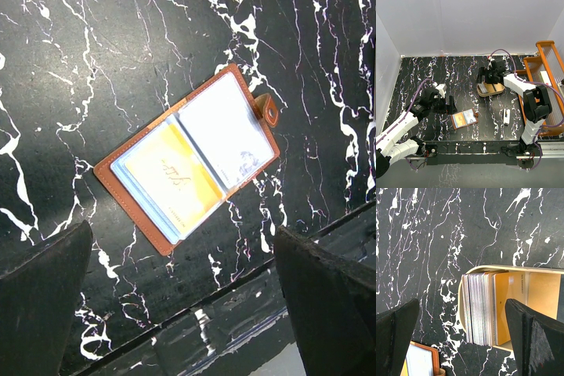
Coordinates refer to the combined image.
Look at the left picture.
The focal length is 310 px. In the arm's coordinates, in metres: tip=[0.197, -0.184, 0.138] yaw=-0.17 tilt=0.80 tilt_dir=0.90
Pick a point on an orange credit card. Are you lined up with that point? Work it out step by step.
Orange credit card: at (166, 176)
Where the gripper would land if it went straight down: (119, 188)
Gap right in the image ~ 0.040 m
Gap up in the image ~ 0.008 m
Image right, in the arm's axes = (cos(yaw), sin(yaw)) = (cos(-0.17), sin(-0.17)) = (0.986, -0.169)
Image up, in the arm's axes = (-sin(yaw), cos(yaw)) = (0.169, 0.986)
Move = gap right * image right + gap up * image up = 0.040 * (0.986, -0.169) + 0.008 * (0.169, 0.986) = (0.041, 0.001) m
Target = tip + move = (0.197, -0.184) + (0.041, 0.001) = (0.238, -0.183) m
Distance to move = sqrt(0.041**2 + 0.001**2) = 0.041 m
Lined up (within 0.02 m)? 0.041 >= 0.02, so no
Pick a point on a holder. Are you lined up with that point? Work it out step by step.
Holder: at (189, 161)
Where the gripper would land if it went straight down: (119, 188)
Gap right in the image ~ 0.061 m
Gap up in the image ~ 0.021 m
Image right, in the arm's axes = (cos(yaw), sin(yaw)) = (cos(-0.17), sin(-0.17)) = (0.986, -0.169)
Image up, in the arm's axes = (-sin(yaw), cos(yaw)) = (0.169, 0.986)
Move = gap right * image right + gap up * image up = 0.061 * (0.986, -0.169) + 0.021 * (0.169, 0.986) = (0.064, 0.010) m
Target = tip + move = (0.197, -0.184) + (0.064, 0.010) = (0.261, -0.174) m
Distance to move = sqrt(0.064**2 + 0.010**2) = 0.065 m
Lined up (within 0.02 m)? 0.065 >= 0.02, so no
